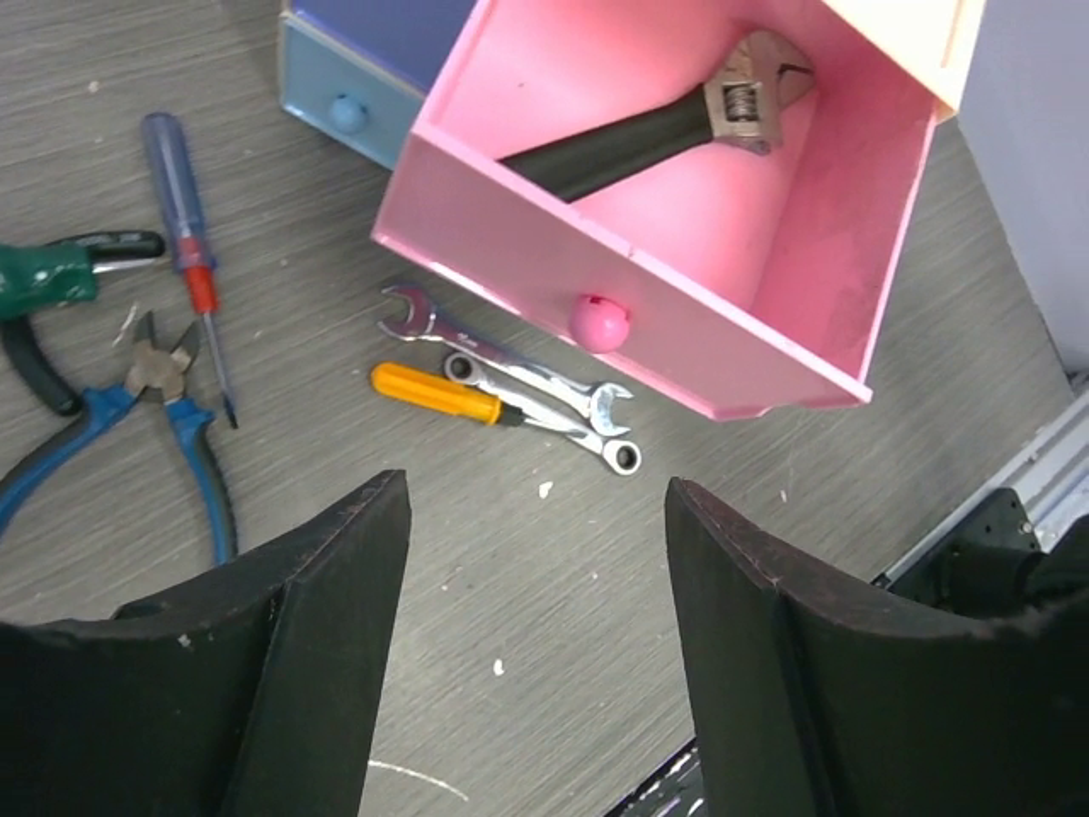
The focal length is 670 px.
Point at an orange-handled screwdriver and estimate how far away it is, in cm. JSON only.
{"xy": [399, 382], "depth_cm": 36.6}
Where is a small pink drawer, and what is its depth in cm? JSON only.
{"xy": [742, 268], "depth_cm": 27.2}
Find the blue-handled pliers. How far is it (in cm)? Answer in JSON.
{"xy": [157, 375], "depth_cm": 32.0}
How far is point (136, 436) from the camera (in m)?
0.33
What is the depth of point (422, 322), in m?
0.39
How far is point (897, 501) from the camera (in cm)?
52.2
